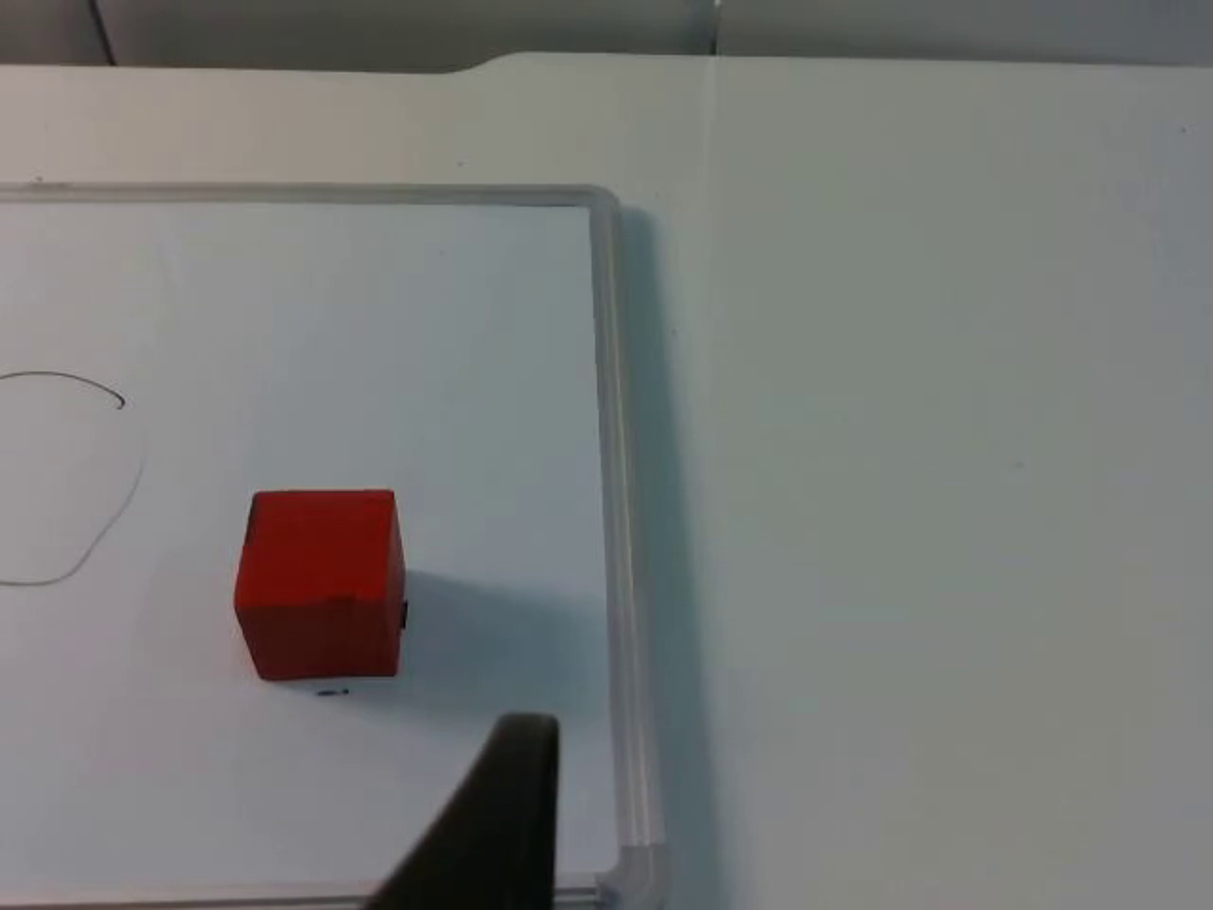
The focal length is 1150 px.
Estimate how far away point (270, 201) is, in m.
0.610
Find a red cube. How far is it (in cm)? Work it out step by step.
Location: (321, 581)
Edges: (318, 492), (321, 678)
Span in the image = √((321 - 318)² + (678 - 492)²) = 186 px
True span ≈ 6.6 cm
Depth = focal length × true span / span in the image = 1150 × 6.6 / 186 = 40.8 cm
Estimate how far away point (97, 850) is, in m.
0.377
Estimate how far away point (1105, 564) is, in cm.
47.2
